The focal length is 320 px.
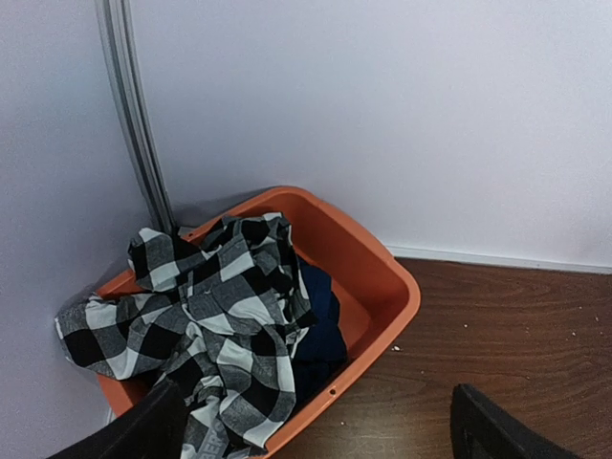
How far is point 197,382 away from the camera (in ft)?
0.997

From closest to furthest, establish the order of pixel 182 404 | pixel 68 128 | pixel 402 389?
1. pixel 182 404
2. pixel 68 128
3. pixel 402 389

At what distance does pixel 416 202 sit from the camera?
52.0 centimetres

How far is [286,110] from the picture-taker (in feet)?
1.329

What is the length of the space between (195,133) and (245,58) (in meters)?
0.139

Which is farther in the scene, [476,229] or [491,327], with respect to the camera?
[476,229]

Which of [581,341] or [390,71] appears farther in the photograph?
[581,341]

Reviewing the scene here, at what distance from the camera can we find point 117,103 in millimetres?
352

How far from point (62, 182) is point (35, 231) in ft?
0.217

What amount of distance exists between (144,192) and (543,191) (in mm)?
699

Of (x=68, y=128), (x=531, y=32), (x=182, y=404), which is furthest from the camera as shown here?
(x=531, y=32)

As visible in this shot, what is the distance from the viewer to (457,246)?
59.8 cm

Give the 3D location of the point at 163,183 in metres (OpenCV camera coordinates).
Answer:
(-0.255, -0.095, 0.498)

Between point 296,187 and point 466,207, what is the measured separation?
295 millimetres

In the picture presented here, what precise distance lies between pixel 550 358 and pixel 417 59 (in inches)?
21.86

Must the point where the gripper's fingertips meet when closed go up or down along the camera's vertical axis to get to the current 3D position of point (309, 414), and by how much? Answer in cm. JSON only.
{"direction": "down", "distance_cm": 12.4}

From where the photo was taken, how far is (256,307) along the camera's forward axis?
312 millimetres

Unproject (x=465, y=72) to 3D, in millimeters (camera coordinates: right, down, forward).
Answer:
(194, -214, 345)

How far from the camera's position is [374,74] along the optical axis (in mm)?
361

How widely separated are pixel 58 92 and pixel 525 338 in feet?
2.532

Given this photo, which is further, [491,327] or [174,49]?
[491,327]

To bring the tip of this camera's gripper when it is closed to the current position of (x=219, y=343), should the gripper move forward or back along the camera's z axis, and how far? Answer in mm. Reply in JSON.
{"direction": "forward", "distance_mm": 232}

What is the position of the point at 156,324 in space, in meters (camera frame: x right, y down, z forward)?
(-0.171, 0.092, 0.312)

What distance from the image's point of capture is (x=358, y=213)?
545 millimetres

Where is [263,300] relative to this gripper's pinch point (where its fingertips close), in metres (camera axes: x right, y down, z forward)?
(-0.052, 0.009, 0.226)

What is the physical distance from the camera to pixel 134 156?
1.393ft

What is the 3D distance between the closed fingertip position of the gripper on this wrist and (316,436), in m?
0.342
